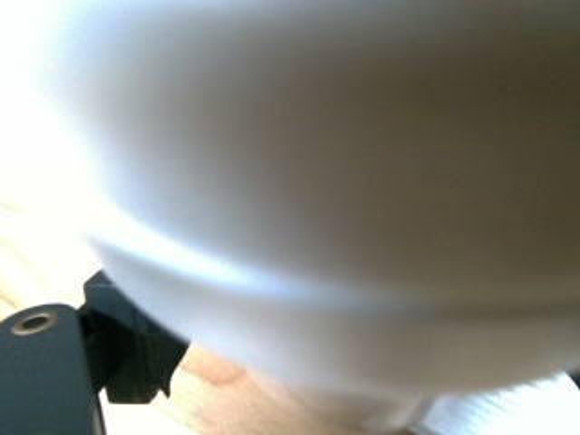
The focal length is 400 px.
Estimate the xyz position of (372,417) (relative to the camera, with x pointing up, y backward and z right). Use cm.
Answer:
(-5.1, -9.8, 2.1)

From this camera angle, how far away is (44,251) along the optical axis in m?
0.173

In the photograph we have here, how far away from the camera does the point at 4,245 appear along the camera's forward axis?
17.7 cm

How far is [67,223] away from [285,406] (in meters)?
0.123

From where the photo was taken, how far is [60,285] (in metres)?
0.162

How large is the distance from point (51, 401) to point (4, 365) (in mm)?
11

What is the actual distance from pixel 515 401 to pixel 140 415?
115mm

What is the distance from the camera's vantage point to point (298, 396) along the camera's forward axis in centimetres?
11.2

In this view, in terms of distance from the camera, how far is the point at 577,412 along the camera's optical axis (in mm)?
86

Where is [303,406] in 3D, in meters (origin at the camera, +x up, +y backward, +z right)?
(-0.054, -0.113, 0.004)

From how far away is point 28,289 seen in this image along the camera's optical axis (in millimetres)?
163

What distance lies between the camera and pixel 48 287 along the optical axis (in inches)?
6.38

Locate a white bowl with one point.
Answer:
[377, 171]

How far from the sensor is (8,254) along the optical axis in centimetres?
17.4
